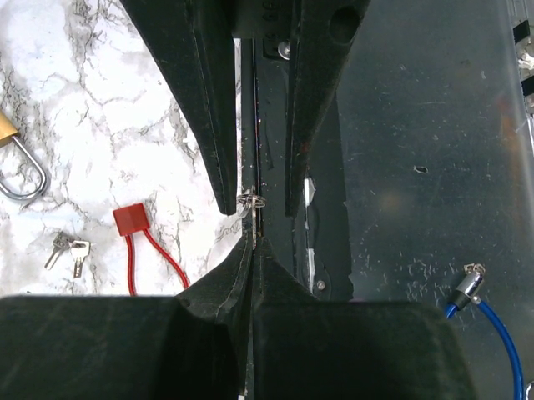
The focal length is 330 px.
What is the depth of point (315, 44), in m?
0.088
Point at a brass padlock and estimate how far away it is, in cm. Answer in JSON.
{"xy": [8, 131], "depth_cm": 35.2}
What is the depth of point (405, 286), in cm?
46.6
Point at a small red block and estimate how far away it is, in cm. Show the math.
Position in the image: (130, 218)
Edge pixels: (116, 224), (145, 215)
Span in pixels = sqrt((145 - 116)^2 + (224 - 215)^2) = 30 px
Actual span ≈ 3.3 cm
Distance from the camera = focal length * actual span / span in pixels = 330 * 3.3 / 30 = 36.3 cm
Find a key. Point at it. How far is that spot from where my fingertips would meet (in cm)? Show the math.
Where the fingertips would meet: at (255, 245), depth ≈ 14.9 cm
Key: at (80, 249), depth ≈ 36.2 cm
Forward = object depth - fingertip depth = 36.2 - 14.9 = 21.3 cm
Right of the fingertips ≈ -20.4 cm
Down from the fingertips ≈ 3.2 cm
Distance = sqrt(forward^2 + right^2 + down^2) = sqrt(21.3^2 + (-20.4)^2 + 3.2^2) = 29.7 cm
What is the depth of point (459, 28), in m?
0.581
